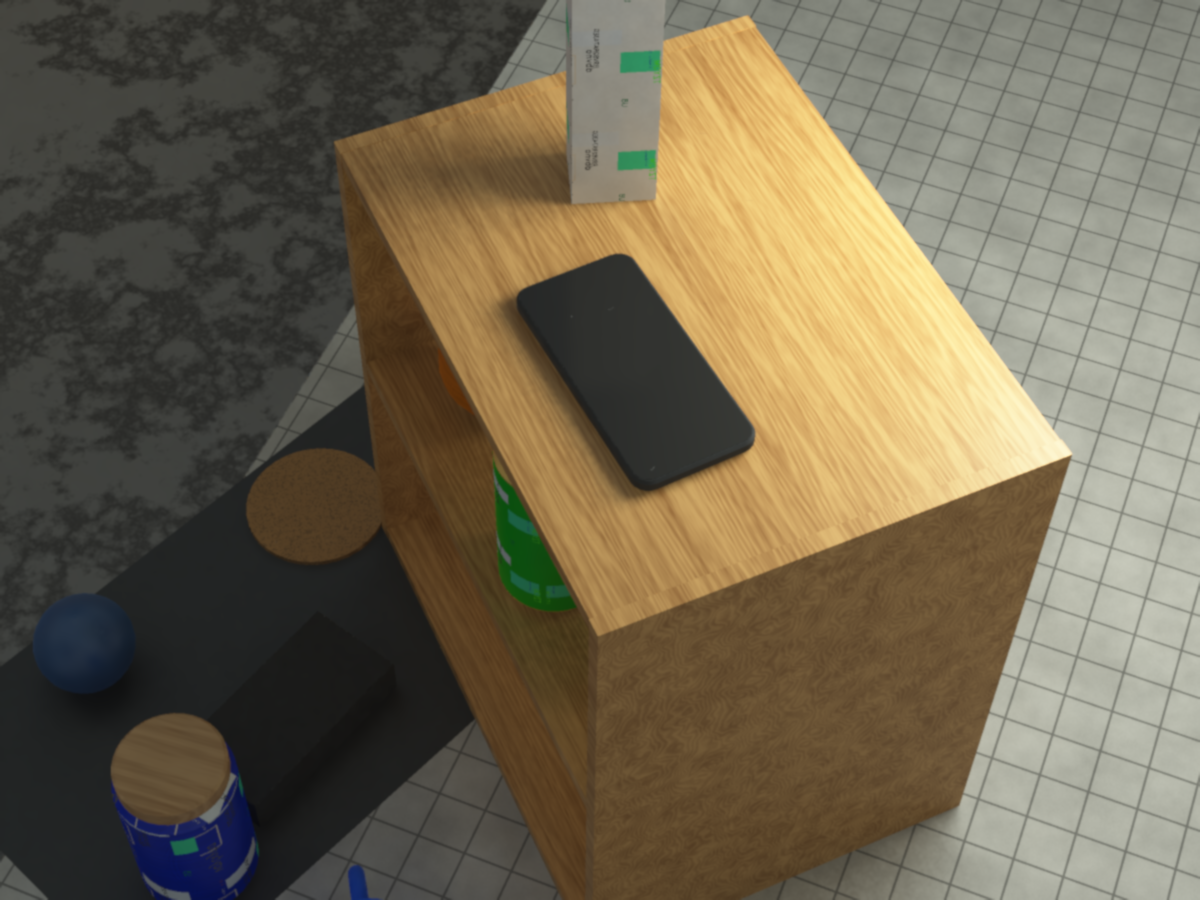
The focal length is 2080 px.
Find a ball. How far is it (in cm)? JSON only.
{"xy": [84, 643], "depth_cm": 135.7}
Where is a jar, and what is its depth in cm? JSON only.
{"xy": [184, 809], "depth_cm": 120.8}
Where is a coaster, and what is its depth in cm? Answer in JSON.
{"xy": [315, 506], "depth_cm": 149.5}
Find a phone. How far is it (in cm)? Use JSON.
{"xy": [635, 371], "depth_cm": 107.5}
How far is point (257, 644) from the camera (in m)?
1.429
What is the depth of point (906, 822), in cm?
134.3
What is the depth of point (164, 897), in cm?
129.5
